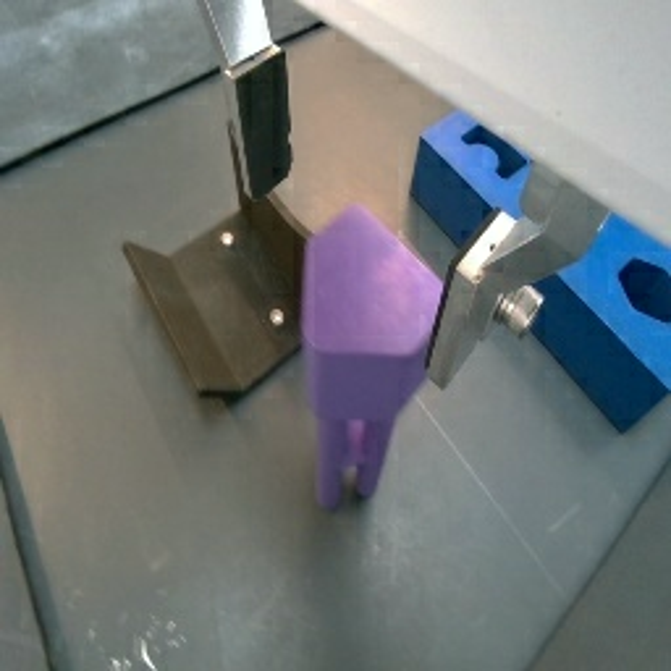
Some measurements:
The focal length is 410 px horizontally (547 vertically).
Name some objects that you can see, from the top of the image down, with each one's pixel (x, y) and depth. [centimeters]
- dark metal bracket: [226, 302]; 32.2 cm
- purple plastic object: [368, 305]; 14.2 cm
- blue block with holes: [606, 318]; 27.1 cm

